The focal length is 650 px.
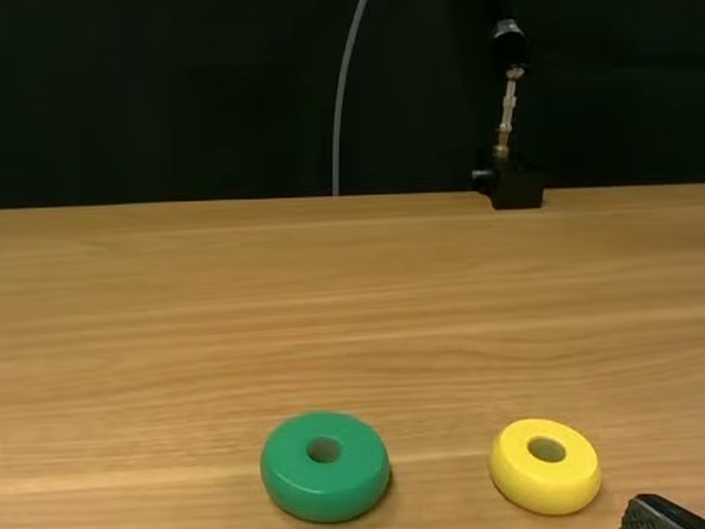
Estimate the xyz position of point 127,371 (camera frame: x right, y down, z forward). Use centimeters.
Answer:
(-13.0, 6.2, 36.4)

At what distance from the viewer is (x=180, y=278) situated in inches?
18.38

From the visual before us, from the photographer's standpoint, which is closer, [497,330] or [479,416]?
[479,416]

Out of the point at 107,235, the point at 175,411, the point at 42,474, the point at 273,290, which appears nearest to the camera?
the point at 42,474

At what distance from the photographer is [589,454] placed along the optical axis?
0.294 meters

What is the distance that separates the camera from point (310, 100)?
665 mm

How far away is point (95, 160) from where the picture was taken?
25.66 inches

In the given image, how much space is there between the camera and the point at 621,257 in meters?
0.529

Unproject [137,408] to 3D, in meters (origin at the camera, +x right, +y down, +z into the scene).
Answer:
(-0.115, 0.077, 0.336)

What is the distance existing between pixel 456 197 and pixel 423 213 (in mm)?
56

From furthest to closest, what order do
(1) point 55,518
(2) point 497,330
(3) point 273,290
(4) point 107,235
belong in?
(4) point 107,235
(3) point 273,290
(2) point 497,330
(1) point 55,518

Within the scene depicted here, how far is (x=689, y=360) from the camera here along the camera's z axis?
0.402 metres

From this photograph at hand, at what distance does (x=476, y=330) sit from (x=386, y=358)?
68 millimetres

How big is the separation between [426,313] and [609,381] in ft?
0.390

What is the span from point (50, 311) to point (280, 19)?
1.189 ft

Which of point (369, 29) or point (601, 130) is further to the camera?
point (601, 130)

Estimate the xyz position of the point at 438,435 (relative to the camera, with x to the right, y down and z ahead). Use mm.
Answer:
(43, 87, 330)

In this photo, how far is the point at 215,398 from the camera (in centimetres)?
34.7

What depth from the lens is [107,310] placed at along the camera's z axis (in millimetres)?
422

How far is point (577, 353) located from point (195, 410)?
0.756 ft

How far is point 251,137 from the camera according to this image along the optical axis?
670mm

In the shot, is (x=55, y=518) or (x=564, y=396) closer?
(x=55, y=518)

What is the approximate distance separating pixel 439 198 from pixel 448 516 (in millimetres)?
385
